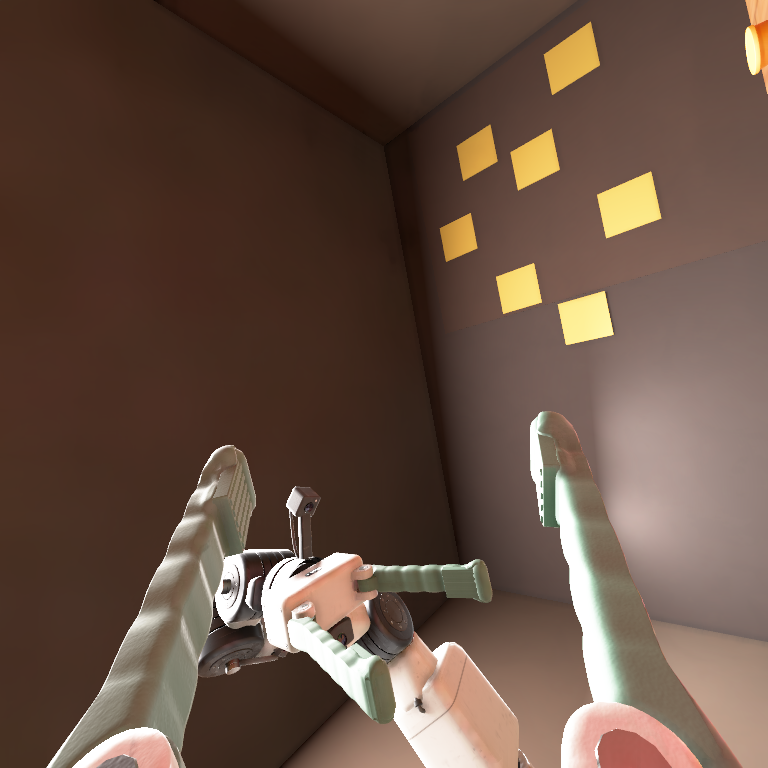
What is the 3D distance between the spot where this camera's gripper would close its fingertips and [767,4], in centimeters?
158.9

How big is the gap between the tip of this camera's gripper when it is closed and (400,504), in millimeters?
2518

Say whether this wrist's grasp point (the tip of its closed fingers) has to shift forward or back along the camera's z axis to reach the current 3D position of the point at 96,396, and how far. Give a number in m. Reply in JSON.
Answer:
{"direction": "forward", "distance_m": 1.220}

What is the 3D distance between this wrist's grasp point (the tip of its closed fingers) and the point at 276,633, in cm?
26.5

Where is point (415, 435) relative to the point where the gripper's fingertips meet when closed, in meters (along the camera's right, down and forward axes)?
(0.232, 0.347, 2.646)

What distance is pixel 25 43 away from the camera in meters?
1.41

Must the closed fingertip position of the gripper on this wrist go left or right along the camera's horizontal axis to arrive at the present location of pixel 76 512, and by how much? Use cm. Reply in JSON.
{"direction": "left", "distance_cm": 105.1}

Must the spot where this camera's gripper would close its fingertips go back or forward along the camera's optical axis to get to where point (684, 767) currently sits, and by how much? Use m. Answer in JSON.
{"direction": "back", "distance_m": 0.123}

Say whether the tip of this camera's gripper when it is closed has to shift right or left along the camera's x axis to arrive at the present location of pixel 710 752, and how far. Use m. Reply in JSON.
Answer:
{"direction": "right", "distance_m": 0.045}

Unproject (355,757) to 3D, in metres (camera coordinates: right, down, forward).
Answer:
(-0.124, 1.624, 1.653)

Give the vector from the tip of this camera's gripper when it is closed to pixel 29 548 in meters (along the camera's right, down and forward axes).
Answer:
(-1.118, 0.484, 1.024)

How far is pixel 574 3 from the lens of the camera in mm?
2201

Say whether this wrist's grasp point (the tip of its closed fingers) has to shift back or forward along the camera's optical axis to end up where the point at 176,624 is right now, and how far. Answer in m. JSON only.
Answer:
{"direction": "back", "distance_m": 0.084}

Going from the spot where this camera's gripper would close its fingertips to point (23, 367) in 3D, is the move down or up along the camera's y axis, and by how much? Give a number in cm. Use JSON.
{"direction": "up", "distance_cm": 8.9}

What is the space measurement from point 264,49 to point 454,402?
8.151ft

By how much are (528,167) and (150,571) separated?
2.92 meters

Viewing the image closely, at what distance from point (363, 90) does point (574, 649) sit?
363.7 cm

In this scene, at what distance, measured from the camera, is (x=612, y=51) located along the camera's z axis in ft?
6.88

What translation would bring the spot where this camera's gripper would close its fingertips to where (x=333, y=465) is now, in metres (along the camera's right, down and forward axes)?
(-0.292, 0.433, 2.009)

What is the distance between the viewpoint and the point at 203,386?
5.560 feet
